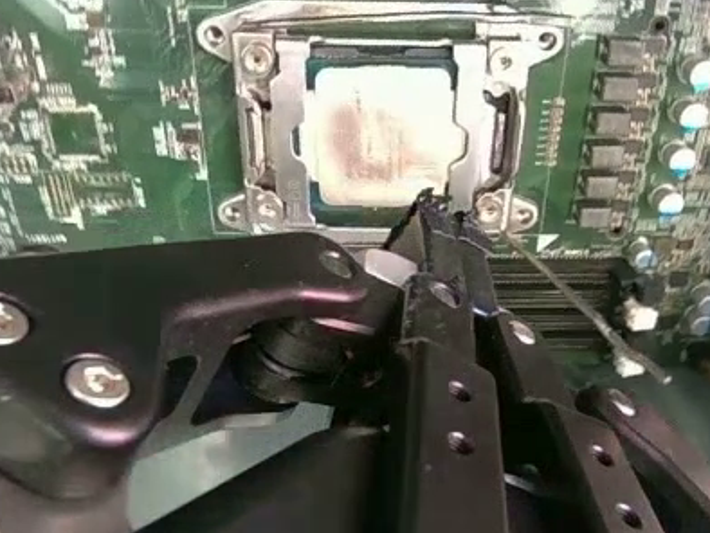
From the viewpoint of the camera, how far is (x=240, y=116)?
0.692ft

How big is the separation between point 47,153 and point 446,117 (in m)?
0.122

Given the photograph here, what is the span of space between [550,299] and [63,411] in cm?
20.3

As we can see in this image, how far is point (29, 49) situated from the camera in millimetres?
208

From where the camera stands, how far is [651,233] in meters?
0.233

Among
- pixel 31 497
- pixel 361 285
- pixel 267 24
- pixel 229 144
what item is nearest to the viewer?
pixel 31 497

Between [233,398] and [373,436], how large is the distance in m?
0.028

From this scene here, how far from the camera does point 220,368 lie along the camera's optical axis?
10.8cm

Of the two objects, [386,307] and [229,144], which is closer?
[386,307]

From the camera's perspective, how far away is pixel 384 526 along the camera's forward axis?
6.9 centimetres

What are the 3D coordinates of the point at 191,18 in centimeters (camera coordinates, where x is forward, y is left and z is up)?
(20.2, 4.5, 6.9)

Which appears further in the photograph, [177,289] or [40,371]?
[177,289]

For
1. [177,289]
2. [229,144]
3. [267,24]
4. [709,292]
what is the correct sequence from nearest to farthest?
[177,289] → [267,24] → [229,144] → [709,292]

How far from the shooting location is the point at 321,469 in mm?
78

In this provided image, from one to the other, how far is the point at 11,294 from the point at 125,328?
0.039ft

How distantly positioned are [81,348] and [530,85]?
0.554ft

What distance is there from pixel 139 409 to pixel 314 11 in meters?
0.153

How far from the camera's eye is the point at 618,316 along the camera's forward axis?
0.782ft

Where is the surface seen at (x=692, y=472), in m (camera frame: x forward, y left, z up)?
(0.104, -0.051, -0.031)

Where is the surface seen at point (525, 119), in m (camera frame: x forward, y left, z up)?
(0.214, -0.051, 0.044)

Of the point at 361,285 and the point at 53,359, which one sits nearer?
the point at 53,359

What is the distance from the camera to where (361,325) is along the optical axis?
111mm

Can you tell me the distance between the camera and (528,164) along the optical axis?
0.728 ft
